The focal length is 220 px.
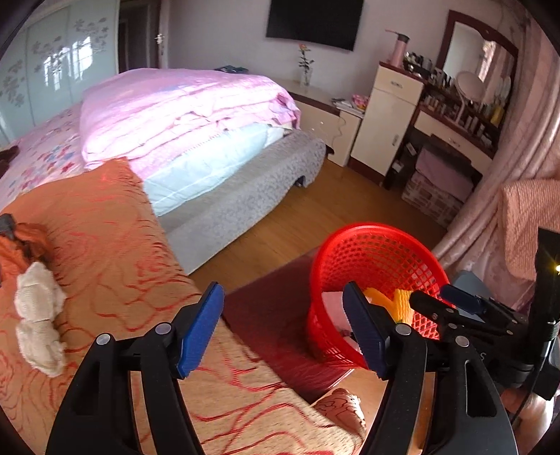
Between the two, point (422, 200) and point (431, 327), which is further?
point (422, 200)

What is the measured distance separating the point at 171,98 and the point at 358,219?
3.336ft

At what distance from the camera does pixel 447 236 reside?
659mm

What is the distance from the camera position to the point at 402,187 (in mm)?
1397

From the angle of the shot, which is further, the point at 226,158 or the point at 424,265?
the point at 226,158

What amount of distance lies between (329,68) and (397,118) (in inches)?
32.56

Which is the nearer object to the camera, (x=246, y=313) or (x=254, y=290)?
(x=246, y=313)

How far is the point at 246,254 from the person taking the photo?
897 mm

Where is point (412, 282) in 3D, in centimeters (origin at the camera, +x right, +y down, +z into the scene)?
(20.7, 8.5, 29.4)

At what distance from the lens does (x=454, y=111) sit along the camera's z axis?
93.4 cm

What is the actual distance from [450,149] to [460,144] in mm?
77

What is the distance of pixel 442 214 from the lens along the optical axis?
3.836ft

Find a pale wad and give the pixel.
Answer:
(39, 317)

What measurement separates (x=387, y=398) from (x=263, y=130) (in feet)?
2.954

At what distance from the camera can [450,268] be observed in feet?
2.256

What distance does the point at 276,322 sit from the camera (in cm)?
36.1

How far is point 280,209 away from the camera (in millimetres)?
1089

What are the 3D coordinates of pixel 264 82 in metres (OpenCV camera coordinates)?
(-0.062, -0.592, 0.758)
